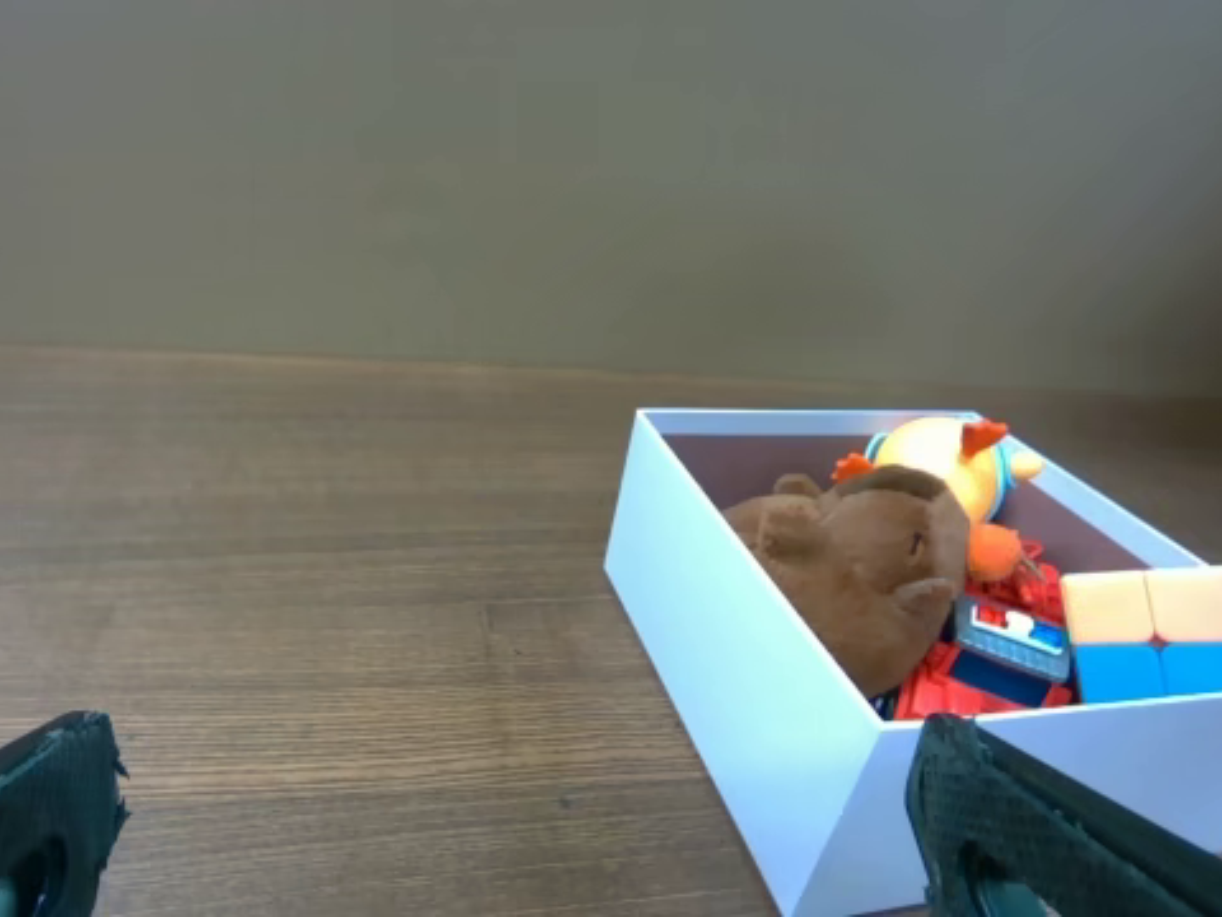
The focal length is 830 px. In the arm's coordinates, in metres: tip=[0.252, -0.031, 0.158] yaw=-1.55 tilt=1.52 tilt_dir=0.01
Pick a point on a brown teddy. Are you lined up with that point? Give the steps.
Brown teddy: pixel (859, 546)
Going straight down, the gripper lands: below the picture
Gap right in the picture ≈ 0.137 m
Gap up in the picture ≈ 0.183 m
Picture right, in the arm's axes = (cos(yaw), sin(yaw)) = (cos(-1.55), sin(-1.55)) = (0.021, -1.000)
Picture up, in the arm's axes = (-sin(yaw), cos(yaw)) = (1.000, 0.021)
Move = gap right × picture right + gap up × picture up = 0.137 × (0.021, -1.000) + 0.183 × (1.000, 0.021) = (0.186, -0.133) m
New position = tip + move = (0.252, -0.031) + (0.186, -0.133) = (0.438, -0.164) m
Length of the move = √(0.186² + (-0.133)²) = 0.229 m
Lined up (within 0.02 m)? 0.229 ≥ 0.02, so no
